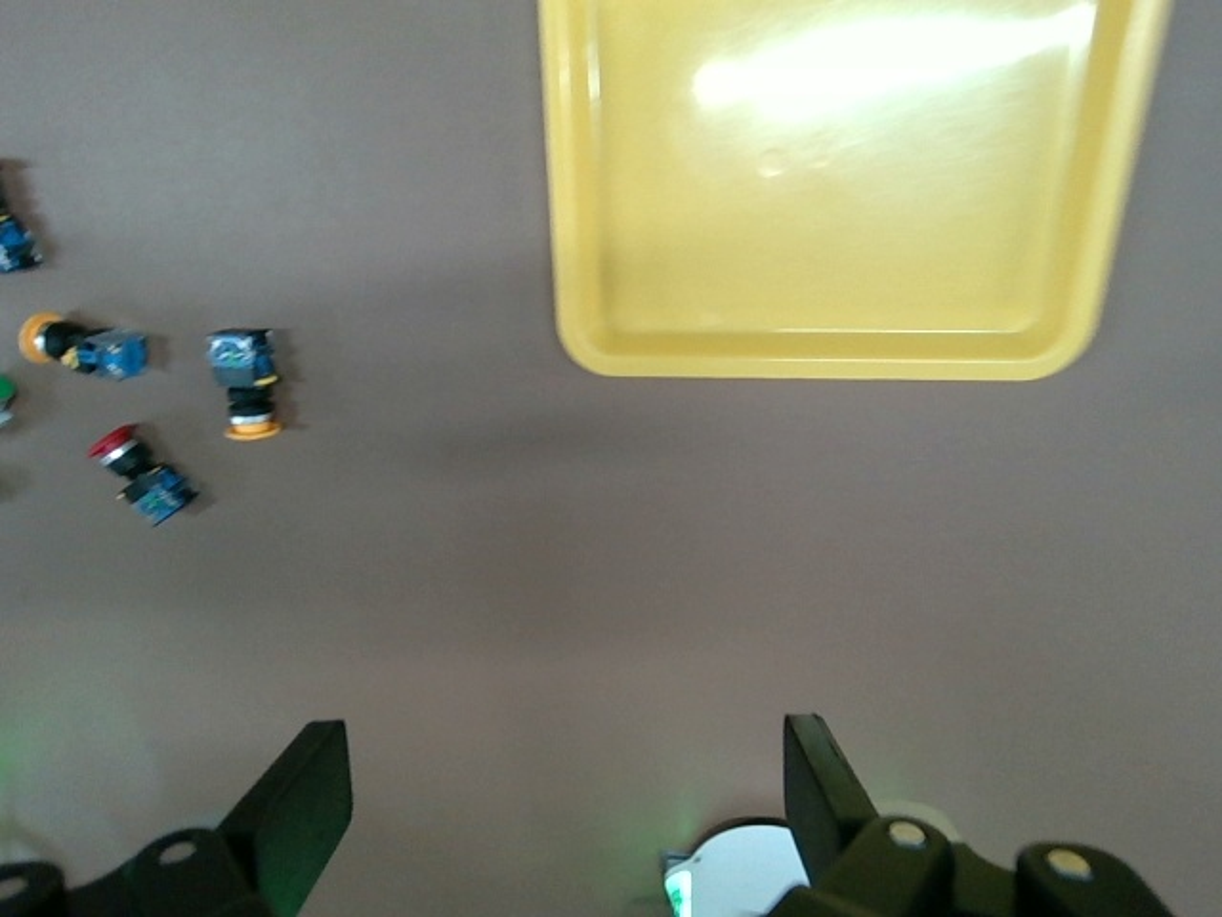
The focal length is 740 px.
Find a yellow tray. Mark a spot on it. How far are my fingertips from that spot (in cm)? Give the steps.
Where the fingertips would meet: at (566, 730), depth ≈ 16.4 cm
Yellow tray: at (841, 172), depth ≈ 45.4 cm
Ahead = object depth − fingertip depth = 45.4 − 16.4 = 29.0 cm
Right of the fingertips ≈ 15.0 cm
Down from the fingertips ≈ -23.8 cm
Total distance = √(ahead² + right² + down²) = √(29.0² + 15.0² + (-23.8)²) = 40.4 cm
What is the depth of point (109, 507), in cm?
63.2
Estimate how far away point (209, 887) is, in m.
0.096
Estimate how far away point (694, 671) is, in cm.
61.1
